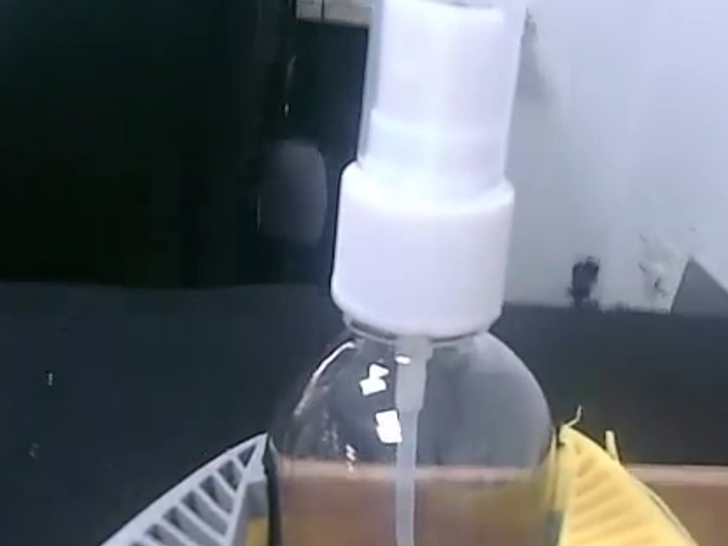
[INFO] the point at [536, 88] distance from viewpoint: 146.7 centimeters
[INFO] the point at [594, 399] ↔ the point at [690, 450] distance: 4.0 centimeters
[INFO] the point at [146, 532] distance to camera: 9.7 centimeters
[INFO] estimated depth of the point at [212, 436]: 27.1 centimeters
